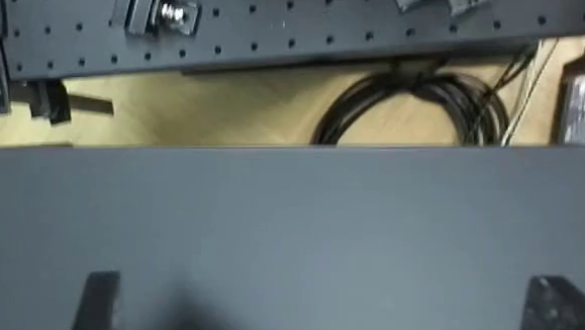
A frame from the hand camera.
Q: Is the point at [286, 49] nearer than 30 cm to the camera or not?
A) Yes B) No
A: B) No
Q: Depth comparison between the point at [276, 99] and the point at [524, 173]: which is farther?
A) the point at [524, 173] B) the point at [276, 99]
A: B) the point at [276, 99]
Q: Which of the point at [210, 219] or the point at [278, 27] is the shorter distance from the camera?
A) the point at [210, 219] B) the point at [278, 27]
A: B) the point at [278, 27]
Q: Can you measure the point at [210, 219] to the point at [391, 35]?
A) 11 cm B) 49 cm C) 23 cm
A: C) 23 cm
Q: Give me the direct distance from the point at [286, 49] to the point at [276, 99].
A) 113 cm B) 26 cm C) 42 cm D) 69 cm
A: C) 42 cm
